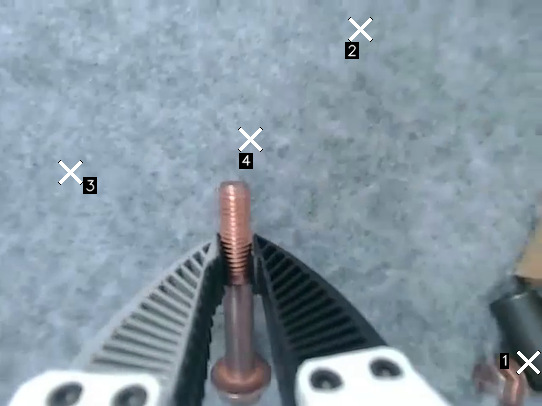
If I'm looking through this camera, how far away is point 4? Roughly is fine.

0.15 metres

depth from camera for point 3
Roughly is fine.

0.14 metres

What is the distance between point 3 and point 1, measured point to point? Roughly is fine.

0.18 metres

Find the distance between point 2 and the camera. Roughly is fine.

0.15 metres

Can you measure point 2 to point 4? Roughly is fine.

0.06 metres

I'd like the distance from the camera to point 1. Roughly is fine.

0.14 metres

